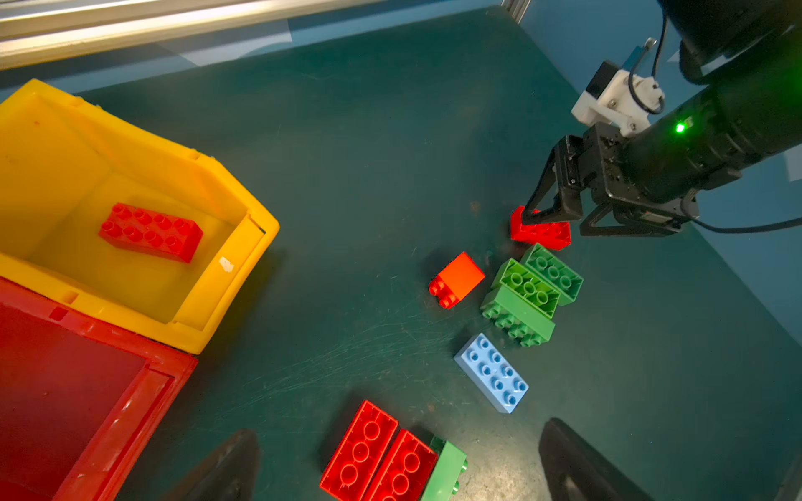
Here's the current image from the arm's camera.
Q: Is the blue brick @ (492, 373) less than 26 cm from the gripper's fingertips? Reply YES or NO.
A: YES.
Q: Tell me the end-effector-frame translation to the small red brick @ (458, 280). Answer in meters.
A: Right by 0.060 m / down by 0.044 m / forward by 0.167 m.
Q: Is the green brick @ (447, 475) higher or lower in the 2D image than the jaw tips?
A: Lower.
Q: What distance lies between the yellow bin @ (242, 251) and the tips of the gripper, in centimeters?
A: 18.4 cm.
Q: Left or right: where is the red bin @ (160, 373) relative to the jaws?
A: Left.
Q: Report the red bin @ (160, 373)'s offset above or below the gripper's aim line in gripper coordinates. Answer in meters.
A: Down by 0.053 m.
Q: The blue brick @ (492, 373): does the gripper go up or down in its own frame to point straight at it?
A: Down.
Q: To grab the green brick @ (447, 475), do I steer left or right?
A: Right.
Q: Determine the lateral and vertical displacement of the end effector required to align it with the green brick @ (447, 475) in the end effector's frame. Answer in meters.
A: Right by 0.040 m / down by 0.143 m.
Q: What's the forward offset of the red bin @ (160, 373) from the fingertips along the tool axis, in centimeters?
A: 7.3 cm.
